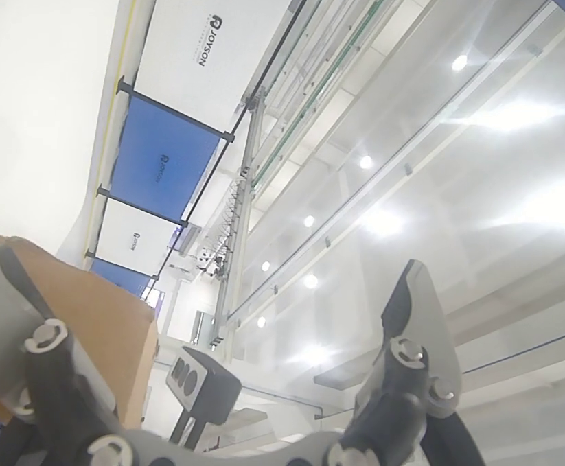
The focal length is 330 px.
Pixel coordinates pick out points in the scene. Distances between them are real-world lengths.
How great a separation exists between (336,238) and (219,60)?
360.6 cm

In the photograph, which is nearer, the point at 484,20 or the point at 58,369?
the point at 58,369

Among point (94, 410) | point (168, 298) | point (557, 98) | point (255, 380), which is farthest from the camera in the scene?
point (168, 298)

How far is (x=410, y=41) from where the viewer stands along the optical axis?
503.5 centimetres

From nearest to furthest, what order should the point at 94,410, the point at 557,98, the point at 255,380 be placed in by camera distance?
1. the point at 94,410
2. the point at 557,98
3. the point at 255,380

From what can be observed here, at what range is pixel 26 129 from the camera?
27.4 centimetres

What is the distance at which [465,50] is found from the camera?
4274 millimetres

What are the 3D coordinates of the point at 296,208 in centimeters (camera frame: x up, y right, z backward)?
(49.2, 27.9, -673.3)

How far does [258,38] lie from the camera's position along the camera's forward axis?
8.554 feet

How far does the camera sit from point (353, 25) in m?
5.033

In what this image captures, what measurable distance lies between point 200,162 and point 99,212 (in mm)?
1618

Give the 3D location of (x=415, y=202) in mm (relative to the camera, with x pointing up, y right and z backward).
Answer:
(425, 1837, -4868)

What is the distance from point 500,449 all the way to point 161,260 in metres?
5.034

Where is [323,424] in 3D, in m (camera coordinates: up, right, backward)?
(-3.537, 0.761, -6.025)

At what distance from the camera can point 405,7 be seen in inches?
191.38

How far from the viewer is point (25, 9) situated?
0.204 metres

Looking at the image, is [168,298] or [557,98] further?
[168,298]

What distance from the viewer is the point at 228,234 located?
7301 mm

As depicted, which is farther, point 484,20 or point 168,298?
point 168,298

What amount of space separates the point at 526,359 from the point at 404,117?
11.520ft

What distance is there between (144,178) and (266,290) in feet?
12.465

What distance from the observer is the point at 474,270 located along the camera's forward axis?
4.509 metres

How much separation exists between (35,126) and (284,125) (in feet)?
21.100
